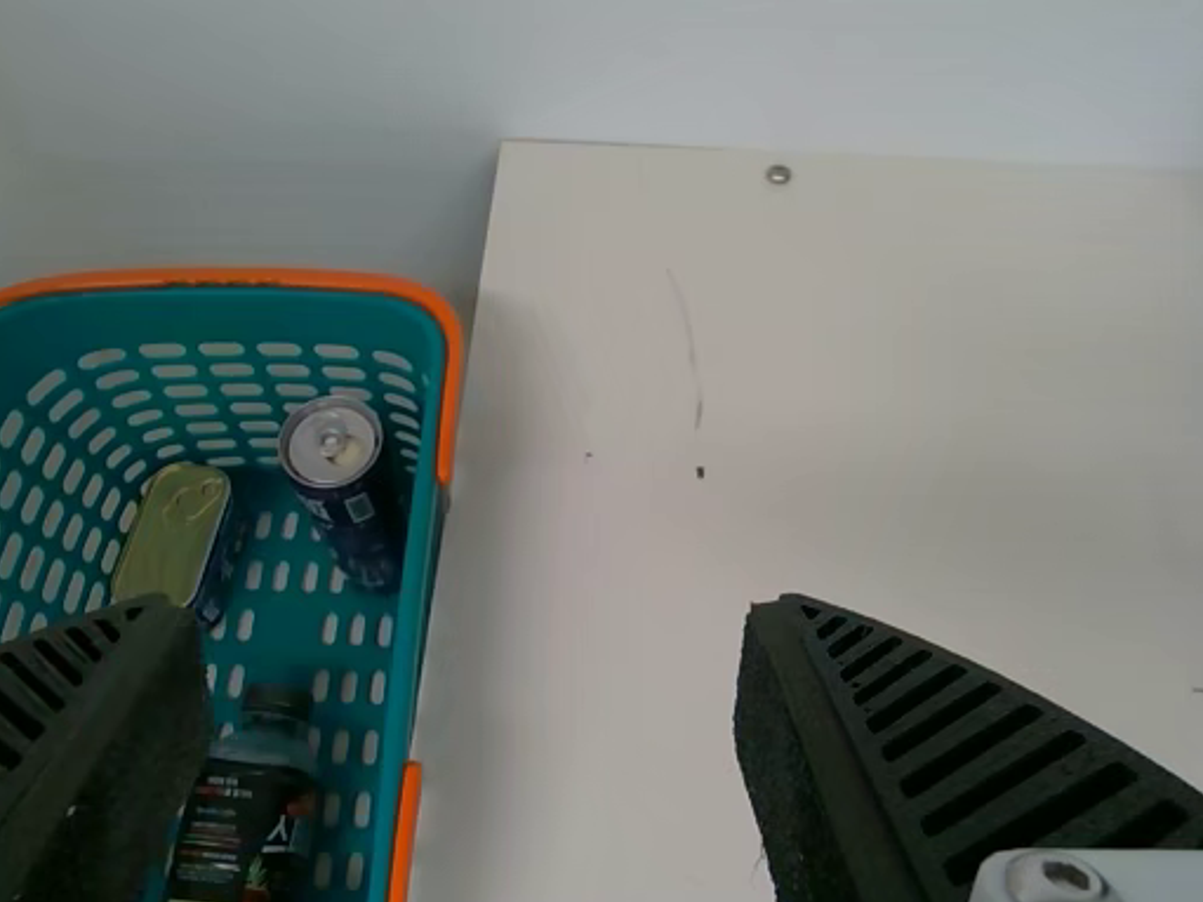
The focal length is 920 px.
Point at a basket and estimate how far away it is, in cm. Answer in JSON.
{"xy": [76, 385], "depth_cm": 52.3}
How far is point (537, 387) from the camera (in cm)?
49.6
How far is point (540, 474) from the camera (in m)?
0.475
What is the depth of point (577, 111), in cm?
54.1
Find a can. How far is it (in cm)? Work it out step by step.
Pixel: (333, 462)
Edge pixels: (305, 506), (392, 486)
Apparent size = √((392 − 305)² + (506 − 486)²) = 89 px
Real size ≈ 4.6 cm
Distance = focal length × real size ÷ apparent size = 920 × 4.6 ÷ 89 = 47.6 cm
